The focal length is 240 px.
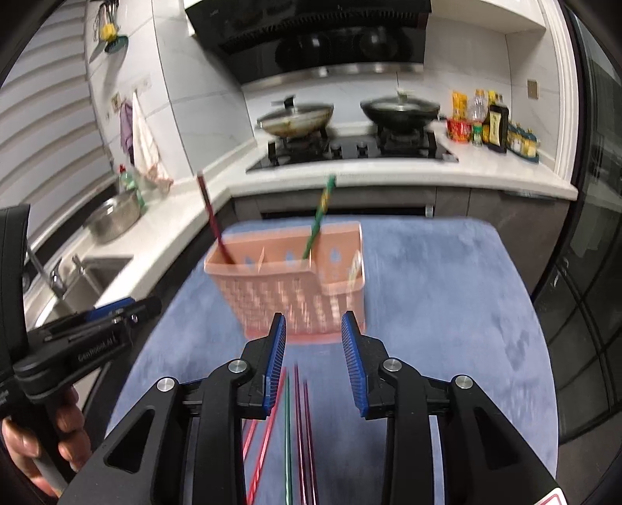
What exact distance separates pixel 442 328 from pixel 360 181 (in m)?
0.500

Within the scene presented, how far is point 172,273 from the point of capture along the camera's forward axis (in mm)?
540

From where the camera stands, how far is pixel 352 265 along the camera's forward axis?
0.306 m

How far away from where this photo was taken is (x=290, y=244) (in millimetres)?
307

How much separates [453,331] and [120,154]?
1273mm

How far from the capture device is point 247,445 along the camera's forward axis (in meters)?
0.228

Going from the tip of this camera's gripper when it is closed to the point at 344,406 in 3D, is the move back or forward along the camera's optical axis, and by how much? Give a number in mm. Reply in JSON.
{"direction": "forward", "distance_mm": 128}

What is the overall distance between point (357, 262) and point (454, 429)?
0.797 ft

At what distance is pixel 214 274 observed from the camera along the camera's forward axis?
268 millimetres

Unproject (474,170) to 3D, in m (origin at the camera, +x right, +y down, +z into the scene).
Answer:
(0.511, -0.286, 0.593)

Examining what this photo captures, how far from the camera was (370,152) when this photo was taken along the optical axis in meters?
0.789

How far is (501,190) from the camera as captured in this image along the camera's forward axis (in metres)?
0.581

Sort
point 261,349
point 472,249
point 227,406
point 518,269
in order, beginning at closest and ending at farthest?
1. point 227,406
2. point 261,349
3. point 472,249
4. point 518,269

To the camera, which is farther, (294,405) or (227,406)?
(294,405)

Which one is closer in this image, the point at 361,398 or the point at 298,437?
the point at 361,398

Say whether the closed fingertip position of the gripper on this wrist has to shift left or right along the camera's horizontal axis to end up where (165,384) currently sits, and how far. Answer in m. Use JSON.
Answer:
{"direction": "left", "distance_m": 0.052}

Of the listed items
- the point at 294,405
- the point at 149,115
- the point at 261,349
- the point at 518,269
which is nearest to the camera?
the point at 261,349

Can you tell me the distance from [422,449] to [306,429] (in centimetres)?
25.5

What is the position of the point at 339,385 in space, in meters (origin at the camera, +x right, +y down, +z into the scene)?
(0.035, 0.160, 0.280)

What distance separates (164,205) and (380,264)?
79.9 cm

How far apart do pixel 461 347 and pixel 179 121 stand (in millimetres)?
993

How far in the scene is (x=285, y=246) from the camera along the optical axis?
309 mm

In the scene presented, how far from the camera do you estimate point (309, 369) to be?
0.305m

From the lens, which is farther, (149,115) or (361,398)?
(149,115)

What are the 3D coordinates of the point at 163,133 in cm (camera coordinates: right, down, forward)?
(-54.0, -46.6, 66.2)

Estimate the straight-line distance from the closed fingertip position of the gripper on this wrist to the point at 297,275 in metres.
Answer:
0.126

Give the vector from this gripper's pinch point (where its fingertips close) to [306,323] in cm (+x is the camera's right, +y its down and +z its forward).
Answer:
(-0.9, 4.5, 18.1)
